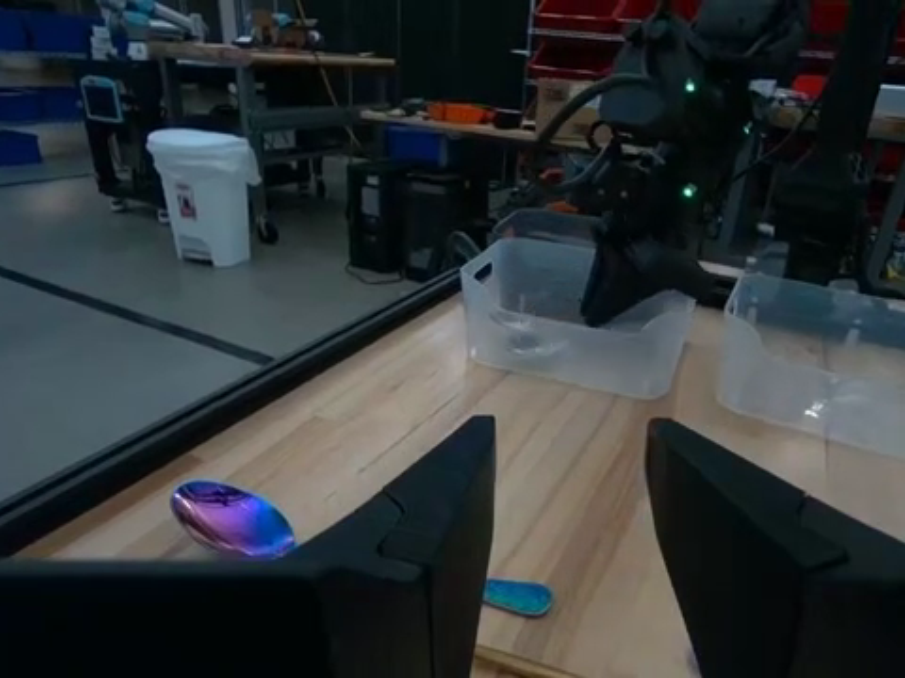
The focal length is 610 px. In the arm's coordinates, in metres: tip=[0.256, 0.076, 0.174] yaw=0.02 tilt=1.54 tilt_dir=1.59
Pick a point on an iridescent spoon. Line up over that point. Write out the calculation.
Iridescent spoon: at (229, 518)
Spot straight below the gripper: below the image
Gap right in the image: about -0.144 m
Gap up in the image: about 0.154 m
Image right, in the arm's axes = (cos(yaw), sin(yaw)) = (cos(0.02), sin(0.02)) = (1.000, 0.020)
Image up, in the arm's axes = (-sin(yaw), cos(yaw)) = (-0.020, 1.000)
Move = gap right * image right + gap up * image up = -0.144 * (1.000, 0.020) + 0.154 * (-0.020, 1.000) = (-0.147, 0.151) m
Target = tip + move = (0.256, 0.076) + (-0.147, 0.151) = (0.109, 0.227) m
Distance to move = sqrt((-0.147)^2 + 0.151^2) = 0.211 m
Lined up already (within 0.02 m)? 0.211 >= 0.02, so no
